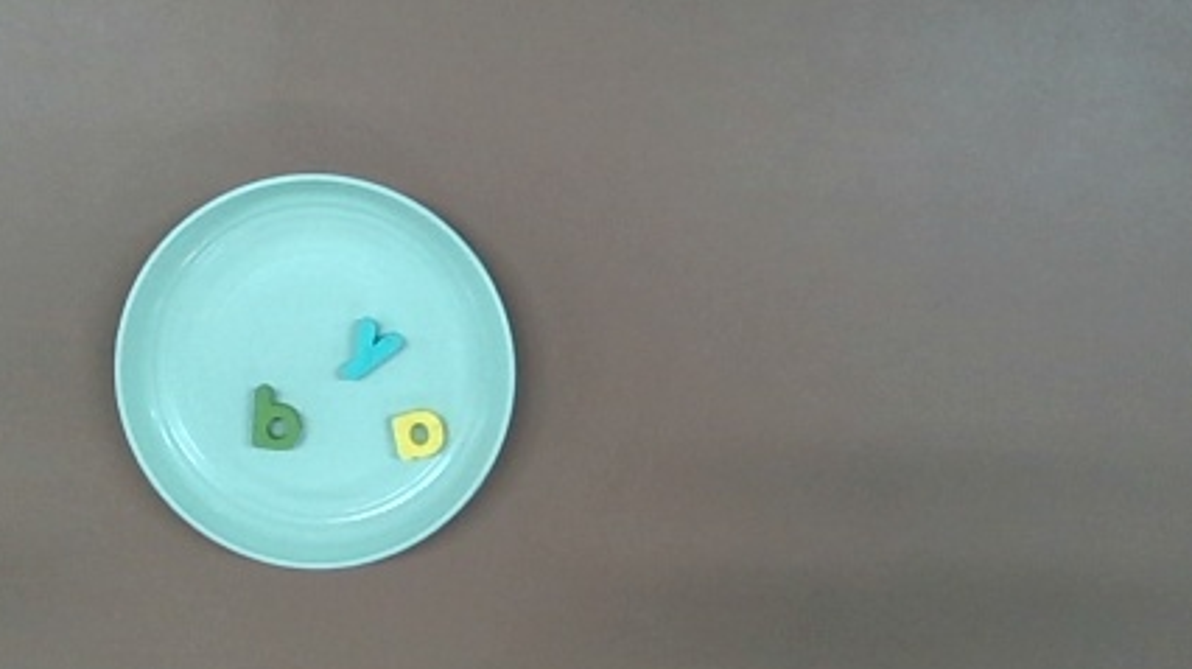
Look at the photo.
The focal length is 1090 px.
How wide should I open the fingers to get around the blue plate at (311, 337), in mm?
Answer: About 198 millimetres.
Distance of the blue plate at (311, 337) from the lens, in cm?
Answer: Somewhere near 55.4 centimetres.
